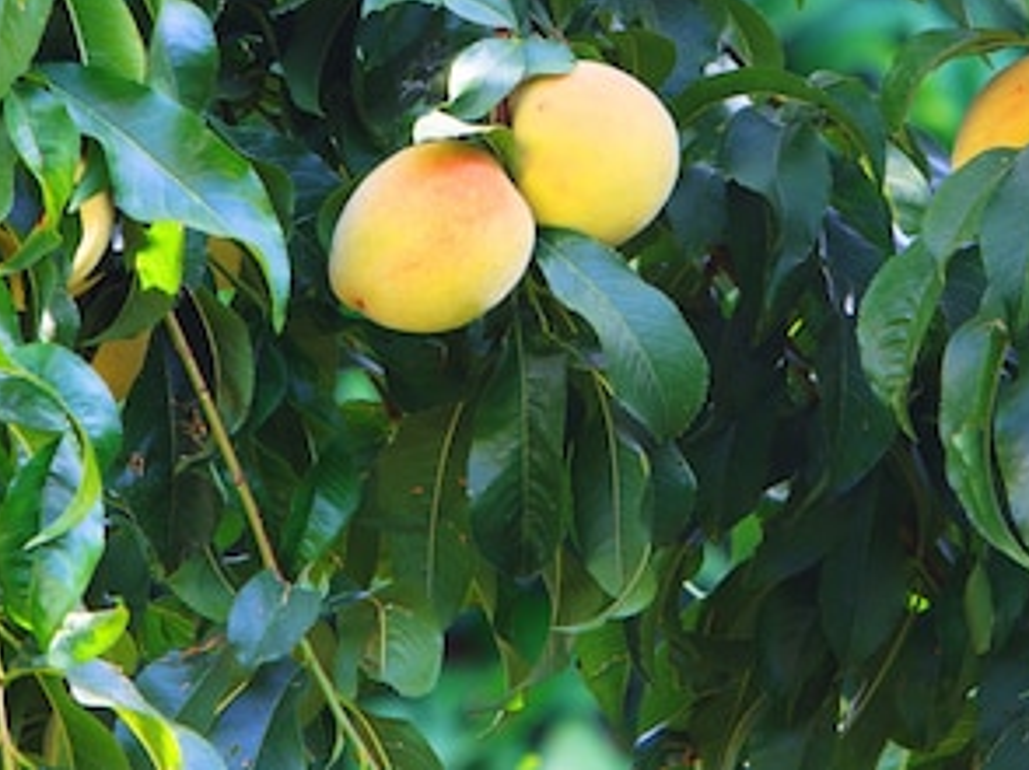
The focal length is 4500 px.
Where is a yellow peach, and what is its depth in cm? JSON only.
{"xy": [432, 239], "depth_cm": 175.4}
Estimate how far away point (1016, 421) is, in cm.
175.2
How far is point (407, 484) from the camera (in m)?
1.905
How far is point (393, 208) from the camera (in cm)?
176.6
